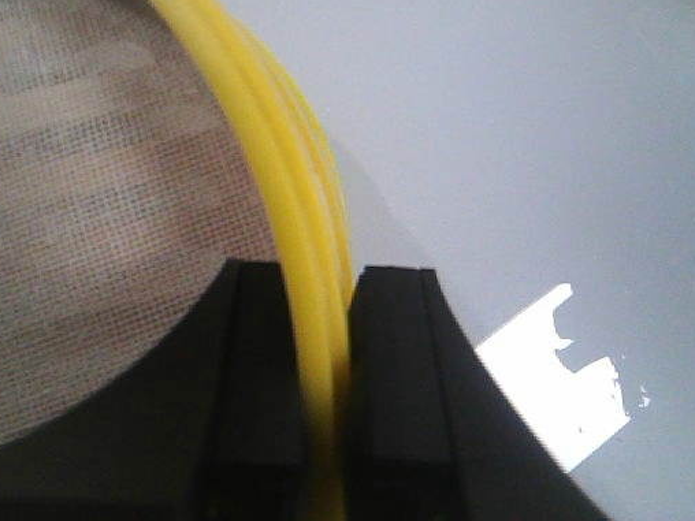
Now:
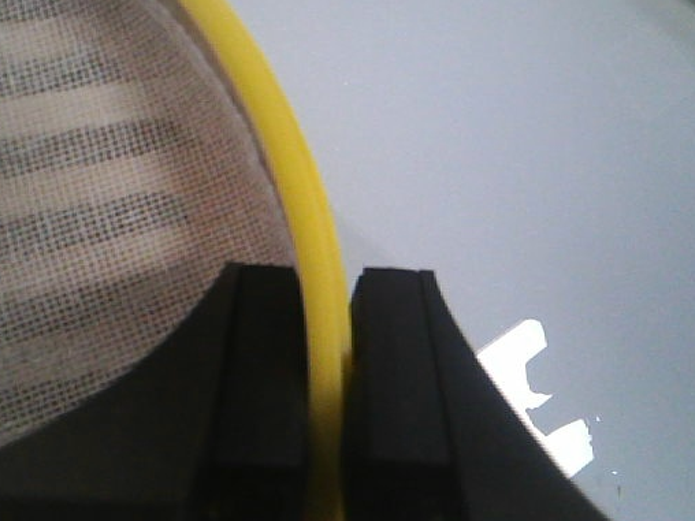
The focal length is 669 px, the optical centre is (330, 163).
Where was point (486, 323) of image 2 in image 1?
[515, 248]
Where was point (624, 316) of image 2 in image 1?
[639, 240]
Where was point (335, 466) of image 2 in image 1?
on the gripper
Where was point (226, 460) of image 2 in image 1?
on the gripper
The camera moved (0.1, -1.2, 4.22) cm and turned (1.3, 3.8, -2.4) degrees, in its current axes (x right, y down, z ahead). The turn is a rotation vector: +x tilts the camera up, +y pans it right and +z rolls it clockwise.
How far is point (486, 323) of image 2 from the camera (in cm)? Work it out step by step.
Match in image 1: (515, 248)
Lens distortion: small
Corrected for the turn = (515, 248) rotated by (-1.3, -3.8, 2.4) degrees = (465, 269)
Disparity in y = 269 − 323 = -54 px
Pixels from centre = 269 − 163 = 106 px
Depth = (focal length × move down − pixels from centre × move ahead) / disparity = (669 × (-1.2) − 106 × 4.22) / (-54) = (-802.8 − 447.32) / (-54) = -1250.12 / (-54) = 23.2 cm
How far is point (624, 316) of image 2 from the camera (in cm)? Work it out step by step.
Match in image 1: (639, 240)
Lens distortion: small
Corrected for the turn = (639, 240) rotated by (-1.3, -3.8, 2.4) degrees = (584, 265)
Disparity in y = 265 − 316 = -51 px
Pixels from centre = 265 − 163 = 102 px
Depth = (focal length × move down − pixels from centre × move ahead) / disparity = (669 × (-1.2) − 102 × 4.22) / (-51) = (-802.8 − 430.44) / (-51) = -1233.24 / (-51) = 24.2 cm
